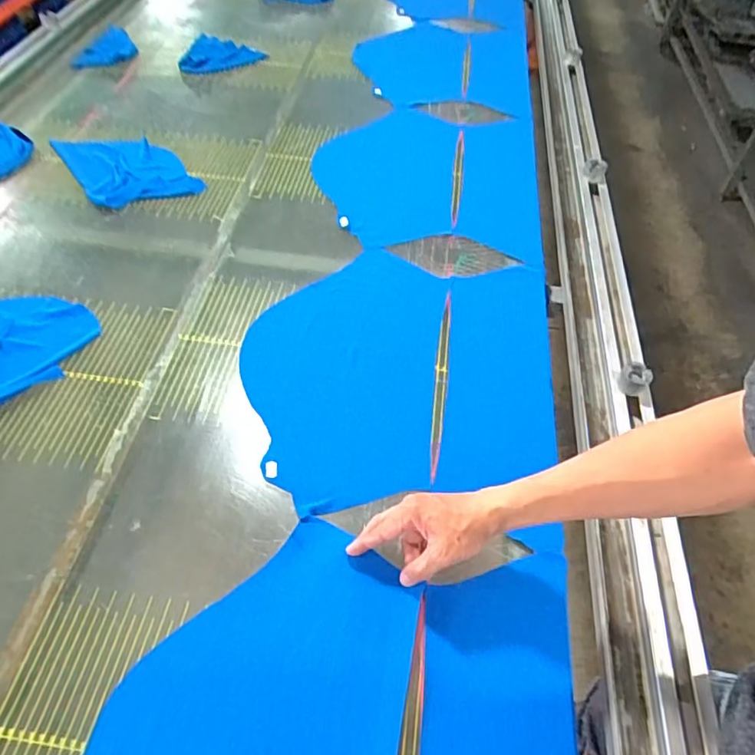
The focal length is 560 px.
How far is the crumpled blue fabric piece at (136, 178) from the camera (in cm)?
110.6
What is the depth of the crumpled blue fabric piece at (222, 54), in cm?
141.6
